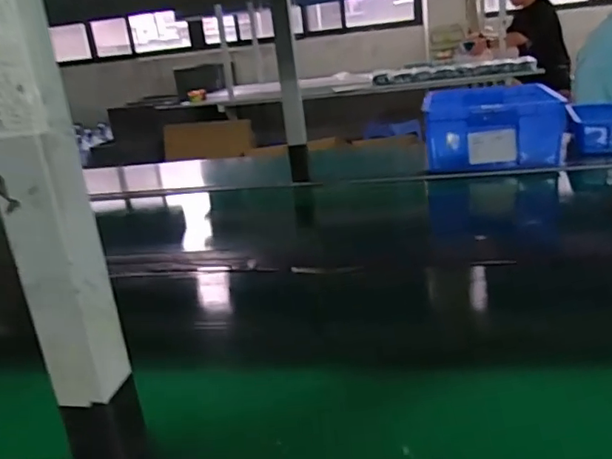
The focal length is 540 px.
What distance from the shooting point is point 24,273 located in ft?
1.191

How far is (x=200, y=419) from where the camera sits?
84.2cm

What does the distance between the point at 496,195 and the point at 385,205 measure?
29.0cm

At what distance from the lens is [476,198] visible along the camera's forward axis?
1.332 meters

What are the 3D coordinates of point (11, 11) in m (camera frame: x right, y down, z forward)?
(-0.168, -0.124, 0.311)

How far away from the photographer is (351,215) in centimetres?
150.7

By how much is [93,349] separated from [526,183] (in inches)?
44.29

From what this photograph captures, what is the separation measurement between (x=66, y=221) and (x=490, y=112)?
1.026 m

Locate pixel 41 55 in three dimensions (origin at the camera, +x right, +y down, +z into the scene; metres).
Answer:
(-0.163, -0.107, 0.337)

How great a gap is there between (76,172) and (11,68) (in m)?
0.077

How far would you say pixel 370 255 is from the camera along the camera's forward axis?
1532 millimetres

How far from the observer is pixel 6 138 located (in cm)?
33.2

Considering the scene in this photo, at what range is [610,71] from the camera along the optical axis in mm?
1890

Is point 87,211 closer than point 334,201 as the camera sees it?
Yes

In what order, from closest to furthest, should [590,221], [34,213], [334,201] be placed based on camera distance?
[34,213]
[334,201]
[590,221]

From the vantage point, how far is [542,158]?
4.086ft

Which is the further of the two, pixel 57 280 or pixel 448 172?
pixel 448 172

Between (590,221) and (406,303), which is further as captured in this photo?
(590,221)

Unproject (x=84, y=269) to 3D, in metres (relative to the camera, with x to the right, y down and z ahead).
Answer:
(-0.152, 0.027, 0.374)

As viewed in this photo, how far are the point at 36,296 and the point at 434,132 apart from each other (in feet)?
3.346

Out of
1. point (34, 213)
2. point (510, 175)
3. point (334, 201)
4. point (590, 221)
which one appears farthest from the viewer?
point (590, 221)

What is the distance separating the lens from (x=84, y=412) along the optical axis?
1.338 feet

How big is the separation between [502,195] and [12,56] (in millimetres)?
1173
